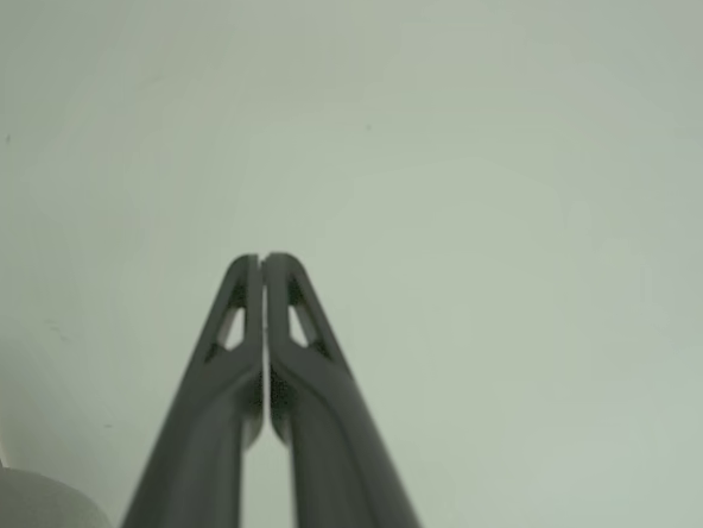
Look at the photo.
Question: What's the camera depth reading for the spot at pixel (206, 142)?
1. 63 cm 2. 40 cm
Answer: 1

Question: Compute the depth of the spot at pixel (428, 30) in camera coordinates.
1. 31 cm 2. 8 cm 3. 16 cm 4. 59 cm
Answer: 4

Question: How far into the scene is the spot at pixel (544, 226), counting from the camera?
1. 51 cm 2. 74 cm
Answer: 2

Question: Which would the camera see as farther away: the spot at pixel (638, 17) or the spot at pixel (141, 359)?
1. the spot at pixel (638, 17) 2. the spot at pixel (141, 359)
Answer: 2

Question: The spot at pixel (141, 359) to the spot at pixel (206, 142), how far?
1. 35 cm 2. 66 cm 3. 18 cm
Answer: 1

